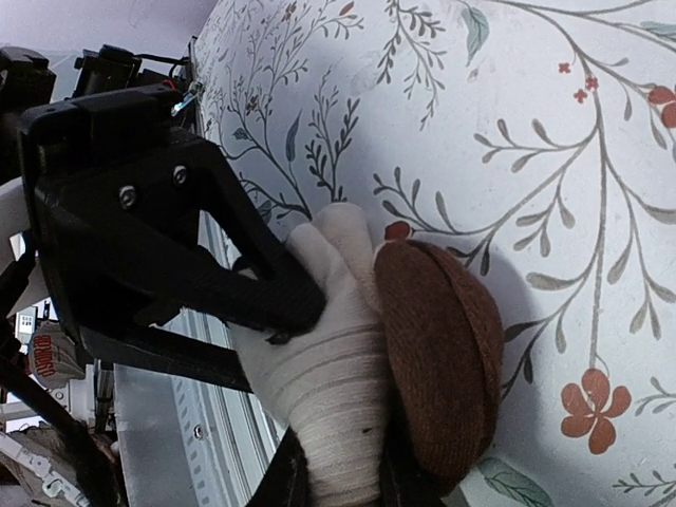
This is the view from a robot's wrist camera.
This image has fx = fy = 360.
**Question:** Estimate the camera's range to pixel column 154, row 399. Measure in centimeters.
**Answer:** 29.8 centimeters.

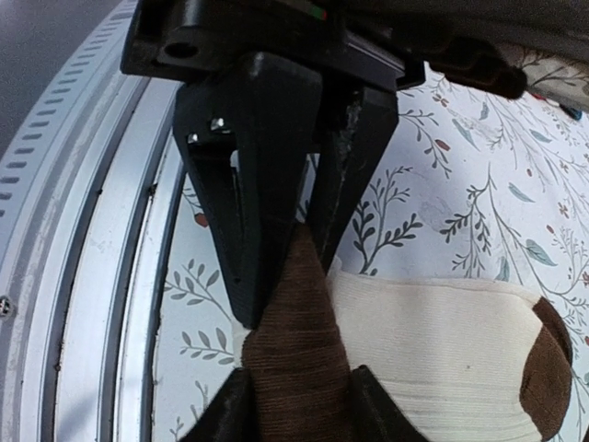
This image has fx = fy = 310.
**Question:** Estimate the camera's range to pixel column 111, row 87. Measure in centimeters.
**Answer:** 17.3 centimeters.

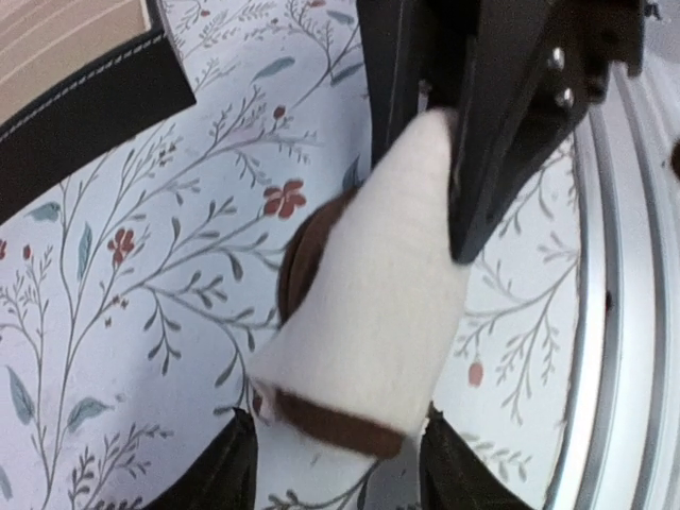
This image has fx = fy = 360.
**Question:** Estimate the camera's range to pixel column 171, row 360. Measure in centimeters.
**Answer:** 11.6 centimeters.

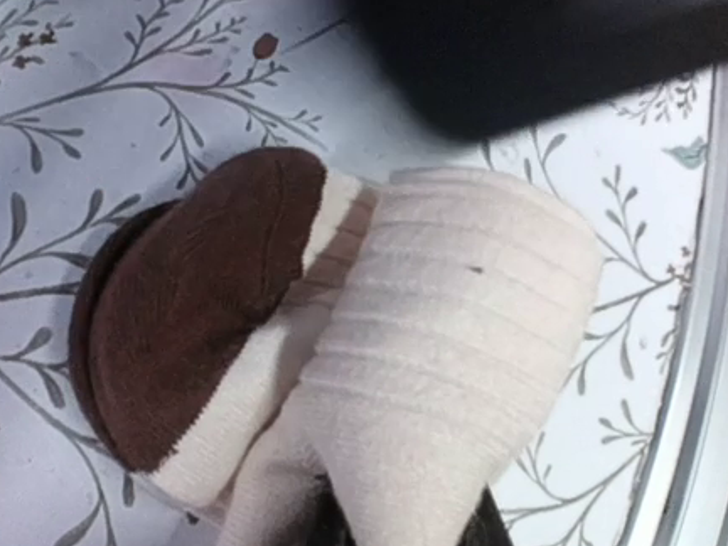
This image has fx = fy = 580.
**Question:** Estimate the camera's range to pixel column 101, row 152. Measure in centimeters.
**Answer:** 11.1 centimeters.

